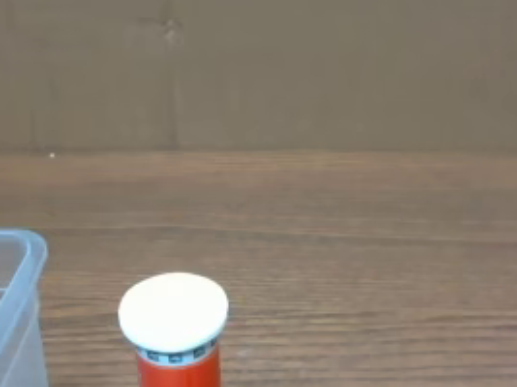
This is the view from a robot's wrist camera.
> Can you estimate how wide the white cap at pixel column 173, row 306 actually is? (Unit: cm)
3.4 centimetres or so.
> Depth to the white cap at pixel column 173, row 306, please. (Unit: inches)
Estimated at 7.8 inches.
